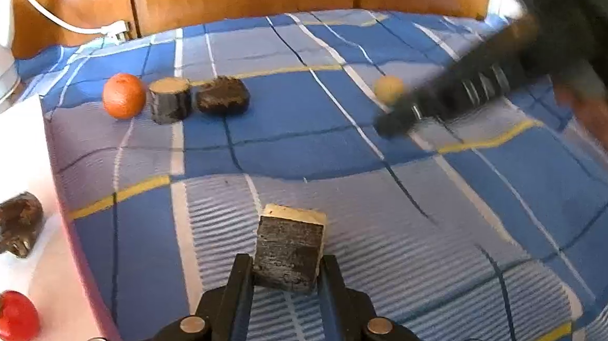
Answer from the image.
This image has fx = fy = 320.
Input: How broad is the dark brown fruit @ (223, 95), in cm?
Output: 4.1 cm.
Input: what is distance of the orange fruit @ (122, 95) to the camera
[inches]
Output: 9.0 in.
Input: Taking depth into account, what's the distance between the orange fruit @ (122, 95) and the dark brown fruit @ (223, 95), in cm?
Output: 8.4 cm.
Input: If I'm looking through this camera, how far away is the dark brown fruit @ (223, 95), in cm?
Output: 23.8 cm.
